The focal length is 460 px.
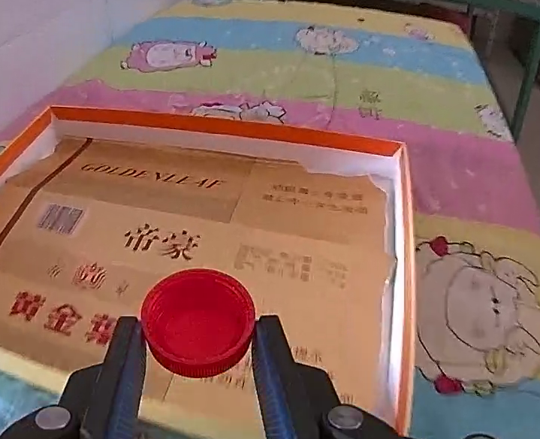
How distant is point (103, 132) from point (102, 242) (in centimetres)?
13.3

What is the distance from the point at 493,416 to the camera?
0.208 metres

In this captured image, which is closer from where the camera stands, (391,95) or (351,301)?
(351,301)

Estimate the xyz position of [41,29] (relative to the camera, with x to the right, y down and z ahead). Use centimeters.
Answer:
(-25.4, -21.8, 44.6)

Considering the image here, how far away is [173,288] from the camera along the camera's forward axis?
12.5 cm

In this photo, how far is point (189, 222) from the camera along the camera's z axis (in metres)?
0.298

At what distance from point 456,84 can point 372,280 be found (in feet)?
1.106

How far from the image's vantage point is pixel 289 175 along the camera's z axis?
0.348 metres

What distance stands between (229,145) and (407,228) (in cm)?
15.8

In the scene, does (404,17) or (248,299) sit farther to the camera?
(404,17)

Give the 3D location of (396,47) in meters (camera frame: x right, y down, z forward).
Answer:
(0.175, -0.226, 0.573)

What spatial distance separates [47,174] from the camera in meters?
0.337

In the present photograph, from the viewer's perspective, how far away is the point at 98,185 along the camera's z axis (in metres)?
0.327

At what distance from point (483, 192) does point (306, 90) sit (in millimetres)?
209

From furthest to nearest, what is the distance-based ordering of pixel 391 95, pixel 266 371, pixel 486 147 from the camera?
pixel 391 95 > pixel 486 147 > pixel 266 371

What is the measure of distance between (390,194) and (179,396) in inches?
8.02

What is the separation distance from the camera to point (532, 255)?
29.6 centimetres

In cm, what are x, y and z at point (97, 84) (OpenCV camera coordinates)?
(-18.7, -14.9, 46.6)

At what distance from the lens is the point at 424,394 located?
0.221 meters

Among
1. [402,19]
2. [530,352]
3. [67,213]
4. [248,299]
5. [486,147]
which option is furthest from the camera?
[402,19]

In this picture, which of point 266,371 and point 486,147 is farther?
point 486,147

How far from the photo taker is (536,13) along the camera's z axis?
864 mm

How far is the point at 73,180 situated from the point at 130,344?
26.8 centimetres
